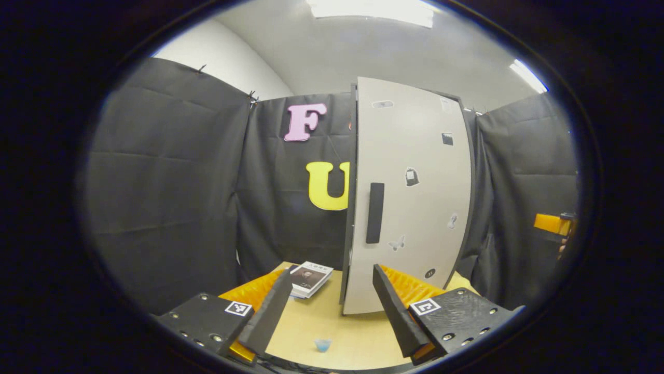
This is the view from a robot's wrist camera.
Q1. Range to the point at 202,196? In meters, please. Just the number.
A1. 0.807

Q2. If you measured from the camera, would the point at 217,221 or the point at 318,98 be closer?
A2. point at 217,221

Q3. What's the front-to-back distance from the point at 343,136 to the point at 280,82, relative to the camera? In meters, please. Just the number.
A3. 1.246

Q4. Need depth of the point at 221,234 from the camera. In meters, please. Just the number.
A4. 0.854

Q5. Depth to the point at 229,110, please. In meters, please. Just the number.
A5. 0.999

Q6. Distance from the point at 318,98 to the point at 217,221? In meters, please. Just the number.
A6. 1.240

